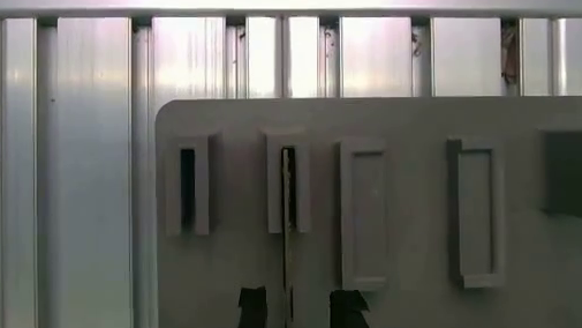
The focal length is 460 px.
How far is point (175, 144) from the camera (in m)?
0.163
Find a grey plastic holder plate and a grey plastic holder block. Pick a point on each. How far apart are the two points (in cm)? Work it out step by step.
Grey plastic holder plate: at (453, 244), depth ~ 18.4 cm
Grey plastic holder block: at (474, 158), depth ~ 18.0 cm
Offset across the image ~ 3.5 cm
Depth offset = 18.4 - 18.0 = 0.4 cm
Total distance = sqrt(offset across the image**2 + depth offset**2) = sqrt(3.5**2 + 0.4**2) = 3.5 cm
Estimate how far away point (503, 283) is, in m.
0.177
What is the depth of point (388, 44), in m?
0.196
